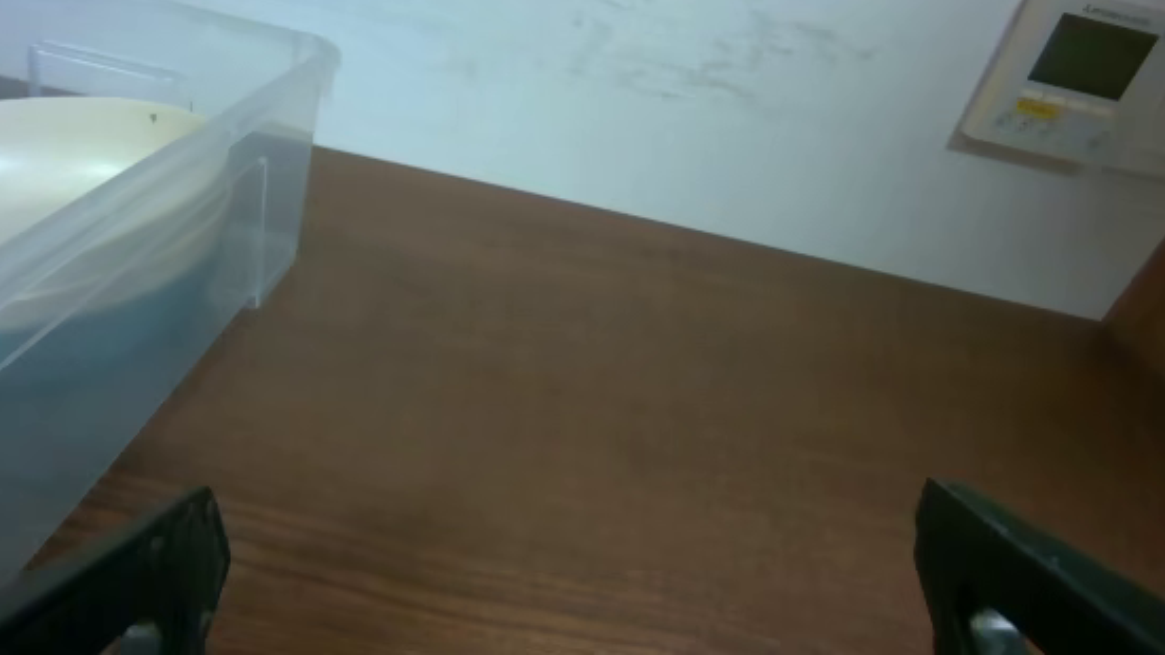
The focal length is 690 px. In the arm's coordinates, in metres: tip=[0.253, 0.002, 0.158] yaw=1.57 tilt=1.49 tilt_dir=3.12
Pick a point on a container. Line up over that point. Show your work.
Container: at (140, 212)
Going straight down, the gripper lands: below the picture
Error right in the picture: about -0.139 m
Error up in the picture: about 0.156 m
Picture right, in the arm's axes = (cos(yaw), sin(yaw)) = (cos(1.57), sin(1.57)) = (0.001, 1.000)
Picture up, in the arm's axes = (-sin(yaw), cos(yaw)) = (-1.000, 0.001)
Move = error right * picture right + error up * picture up = -0.139 * (0.001, 1.000) + 0.156 * (-1.000, 0.001) = (-0.156, -0.139) m
Target = tip + move = (0.253, 0.002) + (-0.156, -0.139) = (0.097, -0.137) m
Length of the move = sqrt((-0.156)^2 + (-0.139)^2) = 0.209 m
Lined up before moving (within 0.02 m)? 0.209 >= 0.02, so no
